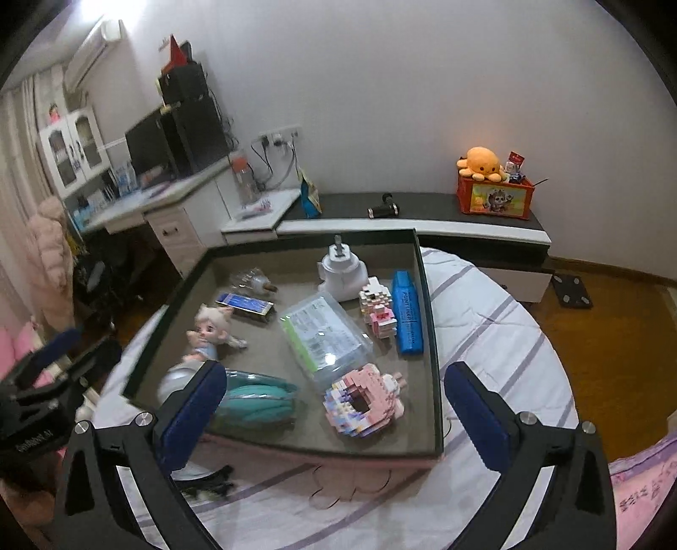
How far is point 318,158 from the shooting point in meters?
1.17

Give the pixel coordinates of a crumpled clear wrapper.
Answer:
[250,280]

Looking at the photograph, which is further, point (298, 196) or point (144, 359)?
point (298, 196)

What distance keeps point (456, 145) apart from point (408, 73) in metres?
0.39

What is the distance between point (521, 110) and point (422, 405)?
127.4 centimetres

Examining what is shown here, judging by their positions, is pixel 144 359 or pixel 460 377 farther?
pixel 144 359

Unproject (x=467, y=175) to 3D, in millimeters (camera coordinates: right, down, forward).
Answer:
(528, -450, 857)

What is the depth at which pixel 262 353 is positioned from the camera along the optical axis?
10.11 inches

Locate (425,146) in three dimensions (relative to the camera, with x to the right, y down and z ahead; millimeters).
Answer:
(414, -650, 997)

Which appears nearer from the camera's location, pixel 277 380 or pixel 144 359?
pixel 277 380

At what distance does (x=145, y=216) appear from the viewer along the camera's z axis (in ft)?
3.23

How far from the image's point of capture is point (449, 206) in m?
1.02

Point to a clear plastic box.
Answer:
[324, 335]

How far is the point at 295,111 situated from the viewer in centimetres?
102.2

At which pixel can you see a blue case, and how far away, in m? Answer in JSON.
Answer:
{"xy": [407, 314], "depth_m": 0.246}

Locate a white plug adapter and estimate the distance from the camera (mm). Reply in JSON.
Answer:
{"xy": [341, 271], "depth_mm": 262}

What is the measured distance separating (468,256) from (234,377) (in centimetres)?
96.7

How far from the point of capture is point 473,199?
908mm

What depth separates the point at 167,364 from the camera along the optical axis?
0.24 meters

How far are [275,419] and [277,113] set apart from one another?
4.308 ft

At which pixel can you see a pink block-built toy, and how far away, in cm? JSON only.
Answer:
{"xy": [364, 407], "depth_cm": 19.0}

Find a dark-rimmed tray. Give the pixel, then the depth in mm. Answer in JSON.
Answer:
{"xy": [430, 339], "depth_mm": 187}

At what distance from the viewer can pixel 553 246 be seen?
1.07m
